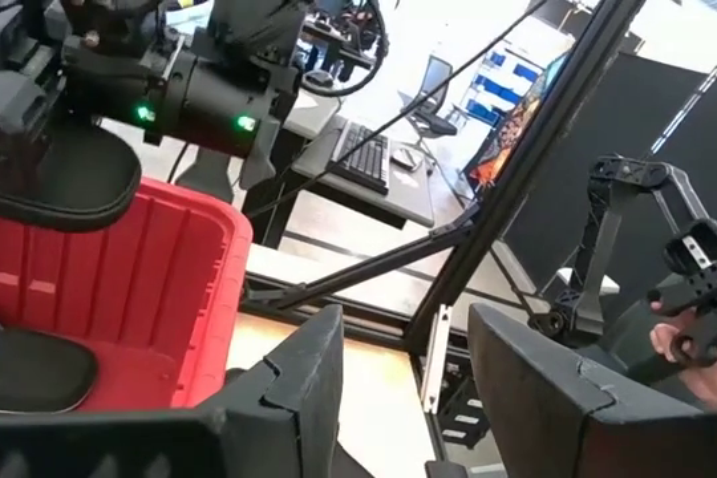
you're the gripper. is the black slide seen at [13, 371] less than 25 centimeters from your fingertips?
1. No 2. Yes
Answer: 1
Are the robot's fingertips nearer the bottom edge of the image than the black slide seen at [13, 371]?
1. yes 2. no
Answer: 2
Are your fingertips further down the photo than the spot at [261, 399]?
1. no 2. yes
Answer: 1
